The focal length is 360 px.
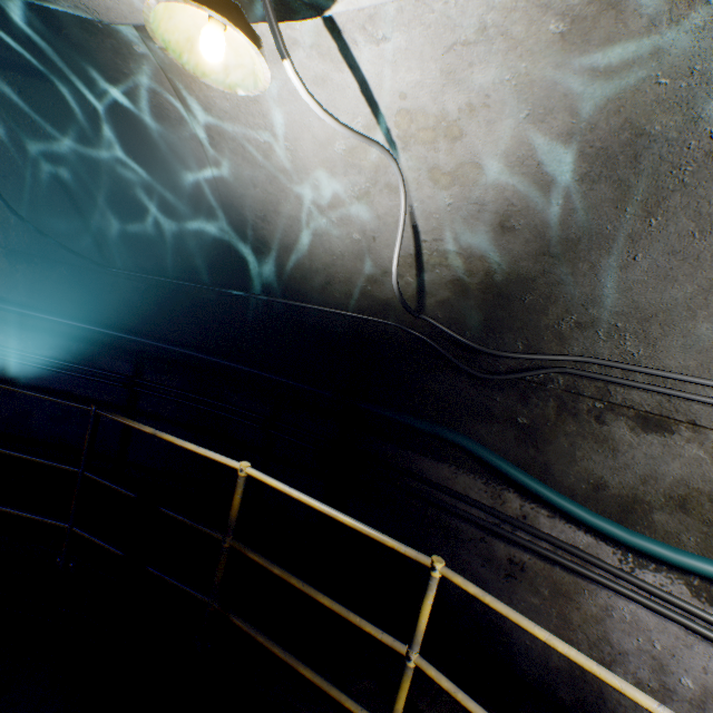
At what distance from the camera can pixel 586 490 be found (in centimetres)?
262

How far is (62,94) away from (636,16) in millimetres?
3881

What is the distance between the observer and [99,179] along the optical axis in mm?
3457

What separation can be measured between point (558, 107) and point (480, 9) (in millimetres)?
601

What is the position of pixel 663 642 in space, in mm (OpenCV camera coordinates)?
(1996, 1858, 2318)

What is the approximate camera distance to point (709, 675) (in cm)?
218

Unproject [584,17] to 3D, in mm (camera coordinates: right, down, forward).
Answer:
(956, -1424, 1496)

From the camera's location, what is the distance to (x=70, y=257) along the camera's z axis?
12.8 ft

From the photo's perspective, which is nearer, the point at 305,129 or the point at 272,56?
the point at 272,56

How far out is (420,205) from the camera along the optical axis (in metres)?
2.62

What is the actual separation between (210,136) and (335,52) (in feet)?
4.57

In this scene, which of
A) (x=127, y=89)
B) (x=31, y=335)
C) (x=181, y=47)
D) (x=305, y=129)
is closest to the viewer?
(x=181, y=47)

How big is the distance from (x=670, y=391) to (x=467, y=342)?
1.28 meters

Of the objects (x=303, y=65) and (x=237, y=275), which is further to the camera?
(x=237, y=275)

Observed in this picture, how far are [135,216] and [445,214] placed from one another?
310 cm

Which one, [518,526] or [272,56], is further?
[518,526]

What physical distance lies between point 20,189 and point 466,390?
15.7ft

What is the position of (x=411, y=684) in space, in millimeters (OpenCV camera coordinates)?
(385, 2292, 2490)

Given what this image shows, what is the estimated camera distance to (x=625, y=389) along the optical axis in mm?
2439

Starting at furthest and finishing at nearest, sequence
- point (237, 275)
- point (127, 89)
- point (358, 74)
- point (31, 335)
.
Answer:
point (31, 335), point (237, 275), point (127, 89), point (358, 74)

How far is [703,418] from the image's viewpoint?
221 cm

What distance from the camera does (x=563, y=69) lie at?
1.69 metres

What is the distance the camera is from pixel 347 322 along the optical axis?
11.5 feet
